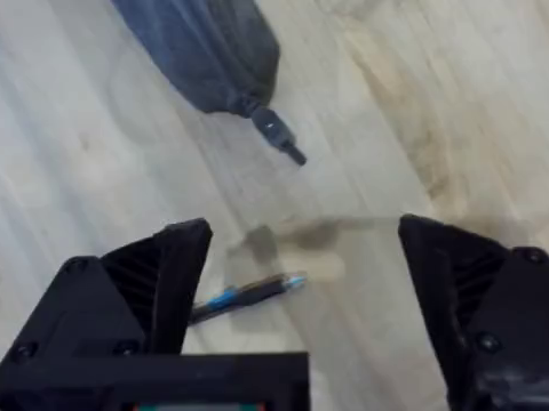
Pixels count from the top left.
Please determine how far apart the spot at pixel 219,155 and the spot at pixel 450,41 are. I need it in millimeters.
192 millimetres
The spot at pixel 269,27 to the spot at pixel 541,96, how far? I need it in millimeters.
206 millimetres
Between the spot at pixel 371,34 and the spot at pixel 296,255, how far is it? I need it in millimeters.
175 millimetres
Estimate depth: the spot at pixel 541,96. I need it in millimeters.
292 millimetres
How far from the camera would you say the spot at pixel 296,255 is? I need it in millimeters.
317 millimetres
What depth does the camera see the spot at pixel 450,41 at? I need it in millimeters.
299 millimetres
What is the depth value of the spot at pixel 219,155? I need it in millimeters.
323 millimetres
